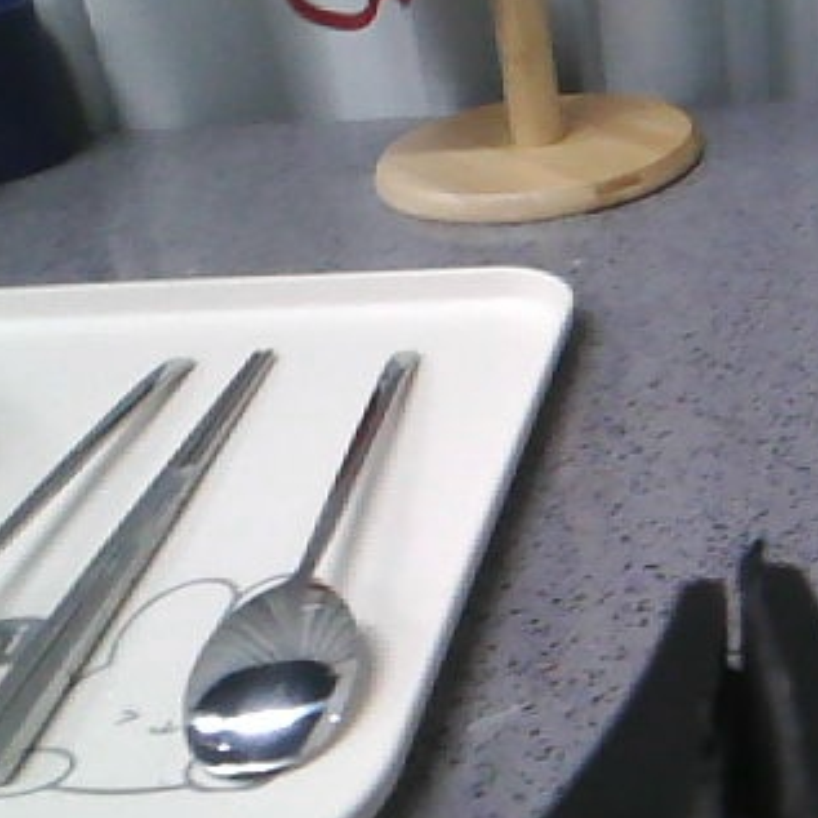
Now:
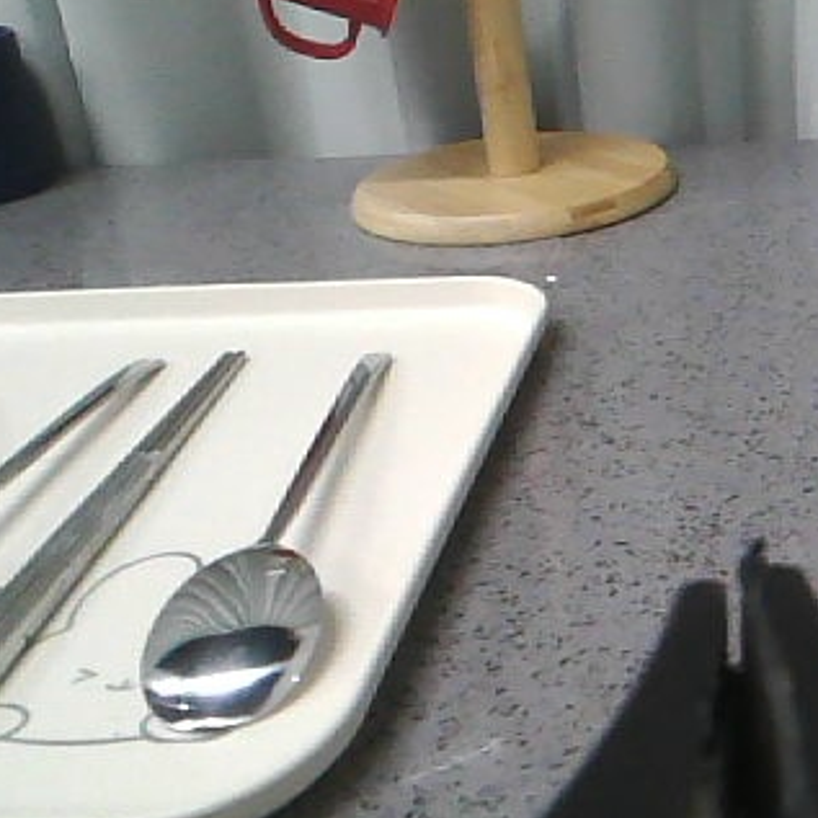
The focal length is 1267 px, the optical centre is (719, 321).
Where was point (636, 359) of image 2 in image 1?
[662, 356]
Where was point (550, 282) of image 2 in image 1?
[576, 267]
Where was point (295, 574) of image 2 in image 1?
[331, 608]
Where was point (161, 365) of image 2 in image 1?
[192, 365]
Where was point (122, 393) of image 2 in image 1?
[155, 397]
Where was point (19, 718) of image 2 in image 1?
[66, 764]
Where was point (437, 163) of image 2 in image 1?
[460, 132]
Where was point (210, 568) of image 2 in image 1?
[247, 601]
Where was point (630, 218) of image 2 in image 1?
[655, 191]
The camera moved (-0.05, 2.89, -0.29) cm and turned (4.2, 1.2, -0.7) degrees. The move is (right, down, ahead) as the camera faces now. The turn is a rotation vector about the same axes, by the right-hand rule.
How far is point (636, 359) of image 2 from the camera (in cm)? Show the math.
Same point in image 1: (662, 356)
Lens distortion: small
Corrected for the turn = (662, 356) rotated by (-4.2, -1.2, 0.7) degrees = (634, 449)
Parallax in y = 449 - 359 = 90 px
Pixels from centre = 449 - 321 = 128 px
Depth = (focal length * move down - pixels from centre * move ahead) / parallax = (1267 * 2.89 - 128 * (-0.29)) / 90 = (3661.63 - (-37.12)) / 90 = 3698.75 / 90 = 41.1 cm
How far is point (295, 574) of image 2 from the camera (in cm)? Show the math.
Same point in image 1: (331, 608)
Lens distortion: small
Corrected for the turn = (331, 608) rotated by (-4.2, -1.2, 0.7) degrees = (290, 705)
Parallax in y = 705 - 574 = 131 px
Pixels from centre = 705 - 321 = 384 px
Depth = (focal length * move down - pixels from centre * move ahead) / parallax = (1267 * 2.89 - 384 * (-0.29)) / 131 = (3661.63 - (-111.36)) / 131 = 3772.99 / 131 = 28.8 cm
